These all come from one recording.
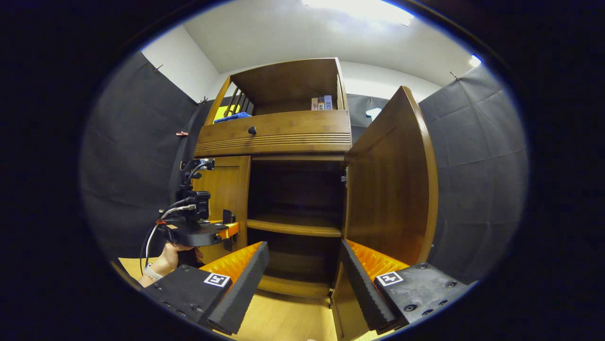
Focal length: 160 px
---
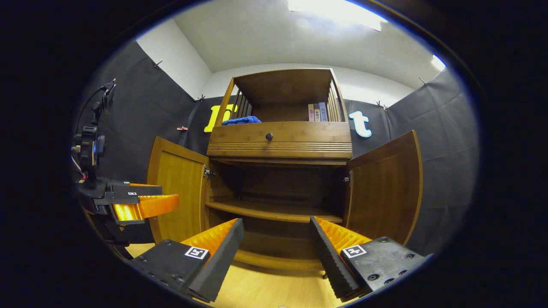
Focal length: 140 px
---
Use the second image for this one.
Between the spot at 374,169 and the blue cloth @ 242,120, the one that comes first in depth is the spot at 374,169.
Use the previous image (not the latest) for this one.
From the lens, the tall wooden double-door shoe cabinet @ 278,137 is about 0.428 metres away.
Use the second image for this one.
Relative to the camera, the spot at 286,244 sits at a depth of 0.619 metres.
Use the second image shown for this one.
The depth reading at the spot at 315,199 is 0.744 metres.
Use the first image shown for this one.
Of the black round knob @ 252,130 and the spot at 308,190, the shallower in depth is the black round knob @ 252,130.
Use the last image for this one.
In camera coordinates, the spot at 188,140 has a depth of 1.074 metres.
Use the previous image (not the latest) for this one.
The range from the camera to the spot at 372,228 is 0.188 metres.
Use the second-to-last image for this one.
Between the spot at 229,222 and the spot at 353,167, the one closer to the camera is the spot at 353,167.
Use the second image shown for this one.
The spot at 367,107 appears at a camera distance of 1.013 metres.
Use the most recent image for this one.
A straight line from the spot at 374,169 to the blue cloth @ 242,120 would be 0.560 metres long.
